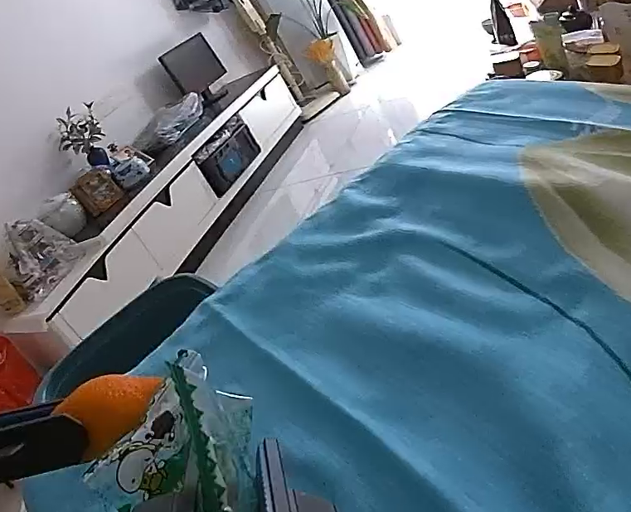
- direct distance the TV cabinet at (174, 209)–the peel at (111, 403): 191 cm
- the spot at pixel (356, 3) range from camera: 328 cm
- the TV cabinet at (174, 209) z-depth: 200 cm
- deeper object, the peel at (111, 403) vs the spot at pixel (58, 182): the spot at pixel (58, 182)
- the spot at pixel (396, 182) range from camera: 32 cm
